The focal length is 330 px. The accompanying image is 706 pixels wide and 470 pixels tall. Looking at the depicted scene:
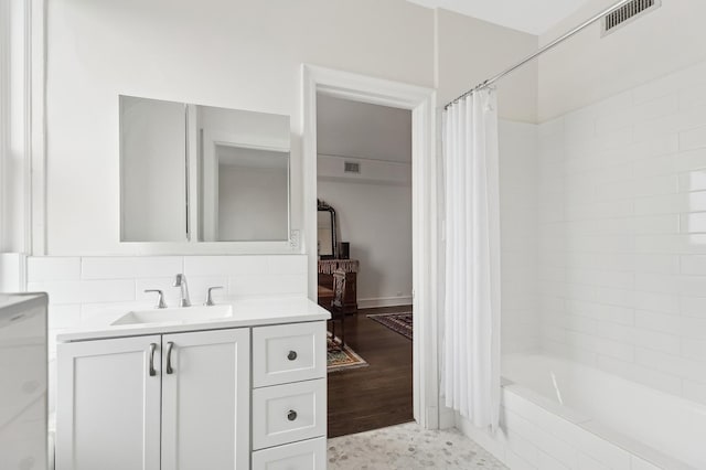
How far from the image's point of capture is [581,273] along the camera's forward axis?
2318 millimetres

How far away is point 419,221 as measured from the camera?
2277 mm

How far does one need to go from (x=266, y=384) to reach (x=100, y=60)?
5.63 feet

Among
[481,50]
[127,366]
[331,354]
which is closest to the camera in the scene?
[127,366]

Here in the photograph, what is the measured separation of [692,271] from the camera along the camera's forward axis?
1.74 meters

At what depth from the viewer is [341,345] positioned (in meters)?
3.88

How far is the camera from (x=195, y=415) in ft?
4.17

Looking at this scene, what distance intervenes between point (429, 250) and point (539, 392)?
1.21 meters

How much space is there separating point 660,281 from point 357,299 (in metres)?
4.69

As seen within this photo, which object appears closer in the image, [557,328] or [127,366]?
[127,366]

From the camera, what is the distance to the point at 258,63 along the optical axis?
6.17ft

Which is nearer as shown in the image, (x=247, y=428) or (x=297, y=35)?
(x=247, y=428)

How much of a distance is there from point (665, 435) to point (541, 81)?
7.94 feet

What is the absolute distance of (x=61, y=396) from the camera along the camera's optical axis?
1119 mm

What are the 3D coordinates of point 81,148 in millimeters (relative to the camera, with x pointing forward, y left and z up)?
(1594, 1299, 414)

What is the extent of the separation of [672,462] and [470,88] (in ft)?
7.38

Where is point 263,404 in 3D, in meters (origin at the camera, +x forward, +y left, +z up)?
(1.36, 0.37, -0.69)

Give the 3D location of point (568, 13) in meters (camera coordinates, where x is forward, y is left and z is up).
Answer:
(2.37, -1.53, 1.57)

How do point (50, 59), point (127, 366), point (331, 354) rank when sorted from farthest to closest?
point (331, 354), point (50, 59), point (127, 366)

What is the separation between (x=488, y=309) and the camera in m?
1.91

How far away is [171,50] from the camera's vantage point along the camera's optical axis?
67.9 inches

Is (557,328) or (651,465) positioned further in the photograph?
(557,328)

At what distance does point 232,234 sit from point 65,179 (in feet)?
2.57
